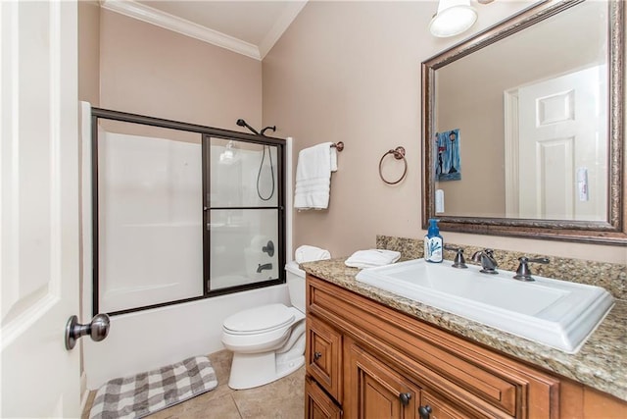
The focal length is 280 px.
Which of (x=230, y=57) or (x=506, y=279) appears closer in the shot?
(x=506, y=279)

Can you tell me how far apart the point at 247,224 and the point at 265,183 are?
0.40 m

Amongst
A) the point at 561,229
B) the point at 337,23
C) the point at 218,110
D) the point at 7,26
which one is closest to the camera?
the point at 7,26

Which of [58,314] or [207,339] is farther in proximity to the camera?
[207,339]

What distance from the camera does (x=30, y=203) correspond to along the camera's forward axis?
0.43m

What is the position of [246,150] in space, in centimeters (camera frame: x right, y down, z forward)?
(-60, -53, 246)

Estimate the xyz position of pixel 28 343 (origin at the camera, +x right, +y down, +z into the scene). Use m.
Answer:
(-0.42, 0.20, 0.40)

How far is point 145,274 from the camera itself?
7.29 feet

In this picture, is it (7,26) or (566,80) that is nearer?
(7,26)

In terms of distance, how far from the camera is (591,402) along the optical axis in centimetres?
48

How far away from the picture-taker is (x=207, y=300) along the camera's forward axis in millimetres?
2094

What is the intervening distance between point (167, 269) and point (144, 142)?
109 cm

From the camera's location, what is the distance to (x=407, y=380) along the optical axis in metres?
0.79

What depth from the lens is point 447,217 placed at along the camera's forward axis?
1.25 meters

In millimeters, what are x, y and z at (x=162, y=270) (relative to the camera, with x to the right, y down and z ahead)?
(-1242, 499, 2258)

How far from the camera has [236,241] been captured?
2.39 meters

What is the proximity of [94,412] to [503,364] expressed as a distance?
1965mm

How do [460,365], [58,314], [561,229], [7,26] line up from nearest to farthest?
[7,26], [58,314], [460,365], [561,229]

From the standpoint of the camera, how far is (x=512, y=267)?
101 cm

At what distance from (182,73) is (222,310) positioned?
7.24ft

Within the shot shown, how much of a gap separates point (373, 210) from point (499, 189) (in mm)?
637

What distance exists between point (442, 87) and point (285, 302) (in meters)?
1.97

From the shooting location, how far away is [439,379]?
2.27 ft
